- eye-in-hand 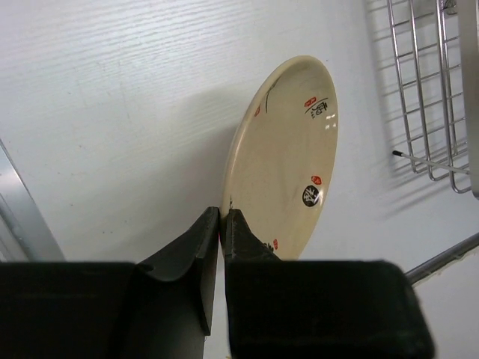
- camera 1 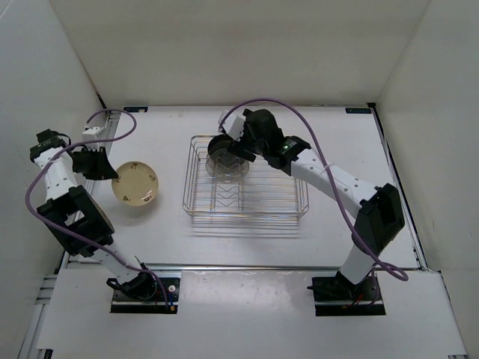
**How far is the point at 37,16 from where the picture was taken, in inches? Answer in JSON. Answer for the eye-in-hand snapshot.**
{"answer_in": 8.9}

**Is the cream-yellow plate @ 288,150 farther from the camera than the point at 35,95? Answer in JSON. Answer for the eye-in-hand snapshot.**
{"answer": false}

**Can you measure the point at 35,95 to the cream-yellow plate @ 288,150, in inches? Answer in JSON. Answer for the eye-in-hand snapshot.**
{"answer_in": 8.1}

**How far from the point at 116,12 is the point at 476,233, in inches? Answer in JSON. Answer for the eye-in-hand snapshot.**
{"answer_in": 21.0}

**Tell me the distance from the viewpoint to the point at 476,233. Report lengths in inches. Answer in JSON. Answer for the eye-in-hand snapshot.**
{"answer_in": 16.7}

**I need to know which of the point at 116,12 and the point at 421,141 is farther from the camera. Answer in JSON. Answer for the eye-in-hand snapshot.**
{"answer": "point at 421,141"}

